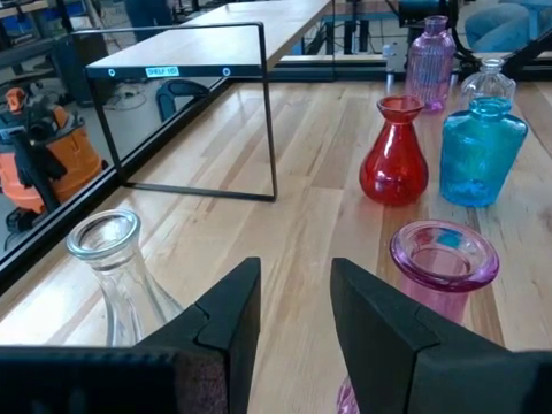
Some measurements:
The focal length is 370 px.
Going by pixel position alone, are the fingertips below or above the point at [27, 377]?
above
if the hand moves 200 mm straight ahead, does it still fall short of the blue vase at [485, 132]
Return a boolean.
true
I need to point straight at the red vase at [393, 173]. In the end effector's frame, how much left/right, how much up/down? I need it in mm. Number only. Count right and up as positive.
114, -35
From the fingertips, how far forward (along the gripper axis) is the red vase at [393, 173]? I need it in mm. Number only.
260
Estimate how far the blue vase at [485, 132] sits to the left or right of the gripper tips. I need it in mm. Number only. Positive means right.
185
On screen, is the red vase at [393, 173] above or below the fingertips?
above
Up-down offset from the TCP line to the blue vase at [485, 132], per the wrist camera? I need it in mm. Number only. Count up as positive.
8
